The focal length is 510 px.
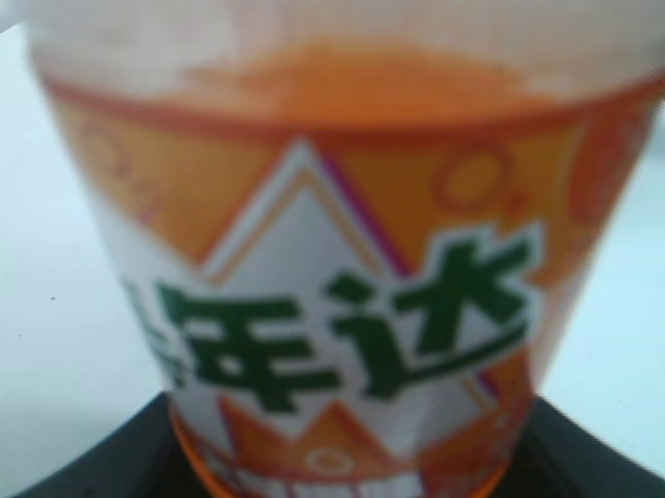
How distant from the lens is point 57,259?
0.773ft

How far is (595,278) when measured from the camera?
231mm

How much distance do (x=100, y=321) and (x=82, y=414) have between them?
4.1 cm

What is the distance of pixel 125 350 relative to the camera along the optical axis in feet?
0.659

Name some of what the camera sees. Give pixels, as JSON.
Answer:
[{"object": "label", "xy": [343, 331]}]

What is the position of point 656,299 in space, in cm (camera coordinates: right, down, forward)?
(13.9, 2.9, 22.1)

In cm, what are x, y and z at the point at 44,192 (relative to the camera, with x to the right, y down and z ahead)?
(-15.1, -2.1, 27.1)

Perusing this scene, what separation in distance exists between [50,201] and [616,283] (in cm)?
27.6

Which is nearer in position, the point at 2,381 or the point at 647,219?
the point at 2,381

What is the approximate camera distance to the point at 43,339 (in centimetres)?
20.4

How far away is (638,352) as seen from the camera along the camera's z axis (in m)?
0.202

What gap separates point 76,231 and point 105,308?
0.055 m

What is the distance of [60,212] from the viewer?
259mm

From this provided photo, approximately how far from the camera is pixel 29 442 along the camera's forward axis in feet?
0.568

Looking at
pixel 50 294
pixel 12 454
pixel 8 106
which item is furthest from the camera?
pixel 8 106

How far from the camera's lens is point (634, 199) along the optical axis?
271 millimetres

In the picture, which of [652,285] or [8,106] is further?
[8,106]

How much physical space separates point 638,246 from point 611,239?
0.012m
